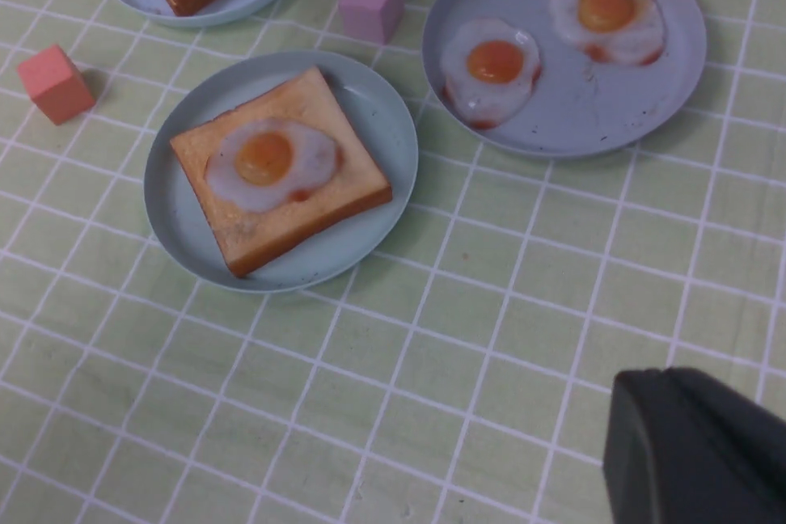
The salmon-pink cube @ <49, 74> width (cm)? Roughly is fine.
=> 4 cm
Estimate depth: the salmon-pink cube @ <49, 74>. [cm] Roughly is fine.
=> 53 cm
